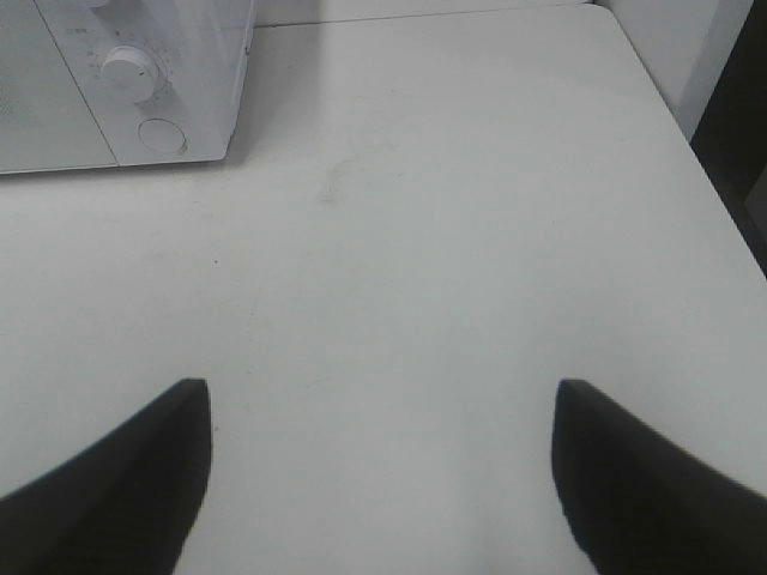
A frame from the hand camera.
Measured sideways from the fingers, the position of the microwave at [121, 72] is 0.180 meters to the left.
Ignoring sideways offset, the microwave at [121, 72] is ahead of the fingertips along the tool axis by 0.355 meters.
